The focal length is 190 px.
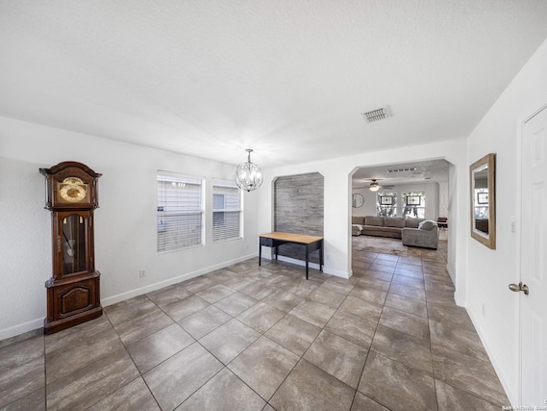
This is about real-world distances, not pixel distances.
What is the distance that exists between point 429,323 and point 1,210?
515cm

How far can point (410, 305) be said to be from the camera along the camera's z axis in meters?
2.76

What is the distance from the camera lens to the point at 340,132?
8.30 ft

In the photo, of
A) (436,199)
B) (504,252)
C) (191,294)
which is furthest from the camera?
(436,199)

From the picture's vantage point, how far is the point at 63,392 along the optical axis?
157 centimetres

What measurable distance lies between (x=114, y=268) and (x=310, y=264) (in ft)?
11.8

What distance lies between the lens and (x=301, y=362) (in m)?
1.81

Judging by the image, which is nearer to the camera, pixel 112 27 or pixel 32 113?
pixel 112 27

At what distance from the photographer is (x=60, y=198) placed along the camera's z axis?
2323 mm

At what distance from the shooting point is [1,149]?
7.16 ft

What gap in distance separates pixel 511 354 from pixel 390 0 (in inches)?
97.7

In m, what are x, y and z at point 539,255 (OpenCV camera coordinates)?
(1.57, 0.30, 1.10)

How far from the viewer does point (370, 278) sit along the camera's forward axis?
3.78m

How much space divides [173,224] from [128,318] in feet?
5.21

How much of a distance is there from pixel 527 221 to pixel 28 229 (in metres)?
4.70

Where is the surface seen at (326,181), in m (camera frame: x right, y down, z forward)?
(1.16, -0.52, 4.13)

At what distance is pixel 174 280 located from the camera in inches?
142

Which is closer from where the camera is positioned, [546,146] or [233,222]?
[546,146]

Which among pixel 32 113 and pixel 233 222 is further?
pixel 233 222

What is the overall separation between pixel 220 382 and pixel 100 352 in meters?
1.34

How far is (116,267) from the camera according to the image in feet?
9.72

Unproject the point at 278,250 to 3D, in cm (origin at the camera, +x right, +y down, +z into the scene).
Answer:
(14, 117, 495)

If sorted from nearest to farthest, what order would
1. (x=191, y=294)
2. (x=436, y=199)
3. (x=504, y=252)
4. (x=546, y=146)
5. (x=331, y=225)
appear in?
1. (x=546, y=146)
2. (x=504, y=252)
3. (x=191, y=294)
4. (x=331, y=225)
5. (x=436, y=199)
